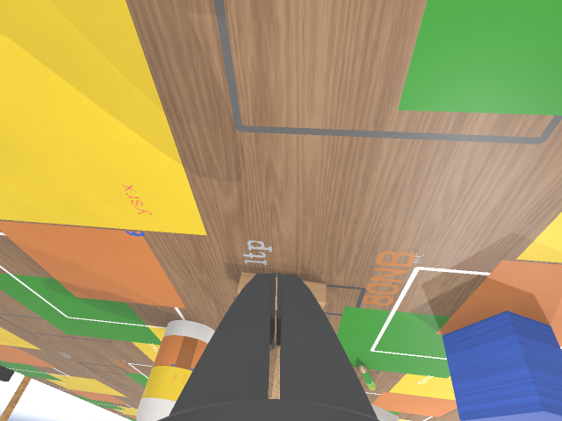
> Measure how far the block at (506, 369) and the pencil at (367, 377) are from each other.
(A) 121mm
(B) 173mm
(B)
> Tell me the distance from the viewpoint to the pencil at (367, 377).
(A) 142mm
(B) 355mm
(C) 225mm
(B)
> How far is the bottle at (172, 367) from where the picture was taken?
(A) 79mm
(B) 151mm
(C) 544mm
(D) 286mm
(D)
